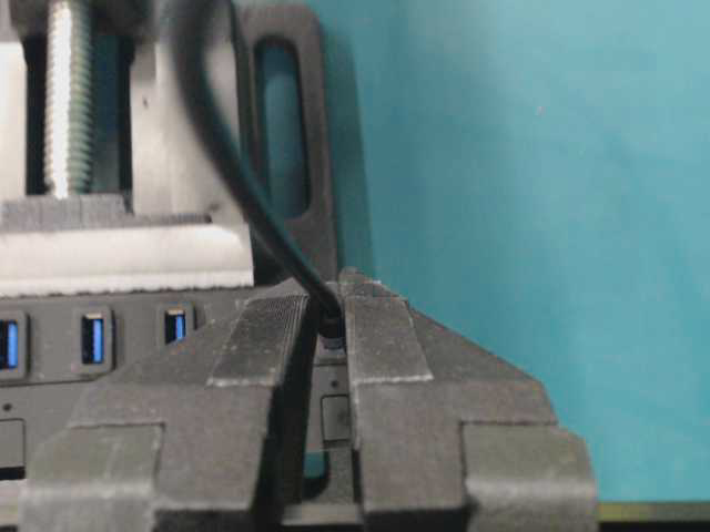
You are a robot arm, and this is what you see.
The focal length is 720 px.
Question: Depth reading at pixel (179, 235) in meters?
Answer: 0.200 metres

Question: Give me the depth of pixel (559, 234). [meters]
Answer: 0.280 metres

Question: what's the real distance pixel (559, 234) to pixel (529, 327)
[meters]
Answer: 0.039 metres

Question: I want the one farther from the camera, pixel (529, 327) or pixel (18, 51).
Answer: pixel (529, 327)

Question: I need to know: is pixel (675, 64) nearer the camera than pixel (43, 252) is? (Y/N)
Answer: N

Question: Is pixel (407, 283) nearer than 0.4 metres to the camera or not? (Y/N)
Answer: Y

Question: Length of the straight line joining pixel (18, 51) and pixel (179, 235) in meters?
Answer: 0.087 metres

